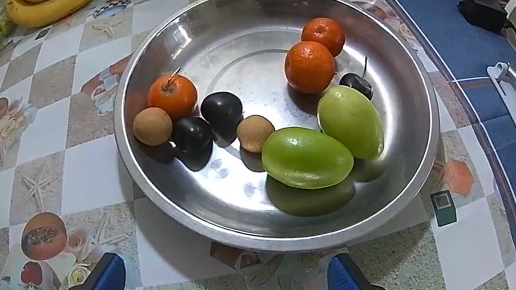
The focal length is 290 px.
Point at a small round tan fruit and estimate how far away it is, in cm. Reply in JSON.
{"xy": [151, 126], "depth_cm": 17.9}
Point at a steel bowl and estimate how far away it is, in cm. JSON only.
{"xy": [229, 41], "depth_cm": 24.0}
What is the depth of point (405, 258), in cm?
15.5
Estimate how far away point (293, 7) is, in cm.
22.7
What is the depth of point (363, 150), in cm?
16.5
